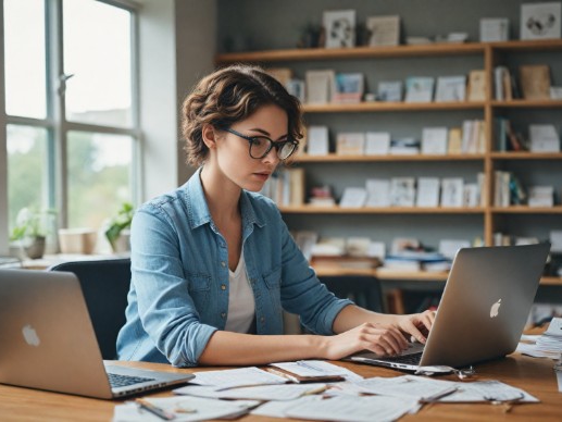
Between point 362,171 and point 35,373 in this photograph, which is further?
point 362,171

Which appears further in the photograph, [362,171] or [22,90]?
[362,171]

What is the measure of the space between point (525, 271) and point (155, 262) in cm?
84

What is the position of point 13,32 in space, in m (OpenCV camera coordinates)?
(-1.25, -0.84, 4.05)

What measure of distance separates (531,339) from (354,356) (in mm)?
601

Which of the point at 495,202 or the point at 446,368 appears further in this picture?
the point at 495,202

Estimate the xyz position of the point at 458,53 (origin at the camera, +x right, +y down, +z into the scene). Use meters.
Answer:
(1.08, -0.95, 5.26)

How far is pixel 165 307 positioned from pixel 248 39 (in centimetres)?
391

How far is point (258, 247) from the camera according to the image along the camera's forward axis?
89.6 inches

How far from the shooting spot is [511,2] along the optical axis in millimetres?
5180

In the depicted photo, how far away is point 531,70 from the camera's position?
16.9 feet

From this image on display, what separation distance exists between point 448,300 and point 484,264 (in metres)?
0.12

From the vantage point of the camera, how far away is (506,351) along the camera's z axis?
203cm

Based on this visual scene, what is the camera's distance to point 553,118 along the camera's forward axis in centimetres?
518

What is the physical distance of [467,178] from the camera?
5.33m

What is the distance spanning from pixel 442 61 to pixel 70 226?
97.3 inches

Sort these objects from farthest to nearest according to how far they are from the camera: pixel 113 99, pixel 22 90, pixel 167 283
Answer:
pixel 113 99 > pixel 22 90 > pixel 167 283

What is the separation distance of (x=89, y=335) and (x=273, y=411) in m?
0.35

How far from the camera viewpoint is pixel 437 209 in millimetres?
5119

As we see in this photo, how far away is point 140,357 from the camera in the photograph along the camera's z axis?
2.05 metres

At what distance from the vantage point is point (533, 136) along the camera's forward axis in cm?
514

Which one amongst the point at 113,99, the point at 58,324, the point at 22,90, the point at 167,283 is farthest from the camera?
the point at 113,99

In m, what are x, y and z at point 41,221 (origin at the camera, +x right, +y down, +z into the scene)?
(-1.18, 0.05, 4.26)
